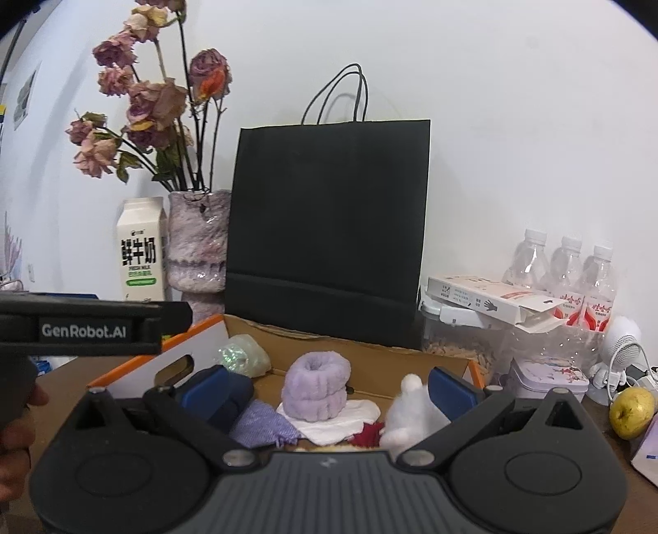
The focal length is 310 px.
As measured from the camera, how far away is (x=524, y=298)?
0.28 meters

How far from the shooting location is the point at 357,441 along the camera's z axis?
25.3cm

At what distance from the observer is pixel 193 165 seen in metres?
0.42

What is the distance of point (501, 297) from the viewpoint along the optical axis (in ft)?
0.91

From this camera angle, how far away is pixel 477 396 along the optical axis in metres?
0.09

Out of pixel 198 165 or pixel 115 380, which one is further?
pixel 198 165

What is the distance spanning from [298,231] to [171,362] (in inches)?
8.29

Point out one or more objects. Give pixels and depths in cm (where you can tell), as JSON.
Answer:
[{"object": "fluffy lilac ring-shaped scrunchies", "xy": [316, 388]}, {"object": "upright black paper bag", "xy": [329, 230], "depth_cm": 34.0}, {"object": "white cloth", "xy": [333, 423], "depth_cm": 28.5}, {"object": "open orange-edged cardboard box", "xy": [361, 348], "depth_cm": 34.6}]

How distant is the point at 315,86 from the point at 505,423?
0.50 meters

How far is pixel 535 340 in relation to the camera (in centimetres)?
34.4

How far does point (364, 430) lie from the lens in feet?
0.87

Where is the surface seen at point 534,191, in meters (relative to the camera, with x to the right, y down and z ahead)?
(0.289, -0.149, 0.344)

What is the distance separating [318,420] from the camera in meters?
0.28

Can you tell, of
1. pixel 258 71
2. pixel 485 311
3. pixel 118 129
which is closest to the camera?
pixel 485 311

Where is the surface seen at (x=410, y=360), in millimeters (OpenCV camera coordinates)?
(91, 73, 333)

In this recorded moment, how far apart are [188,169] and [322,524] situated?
45.5 cm

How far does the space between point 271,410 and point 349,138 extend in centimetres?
30.4

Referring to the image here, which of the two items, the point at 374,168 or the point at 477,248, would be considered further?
the point at 477,248
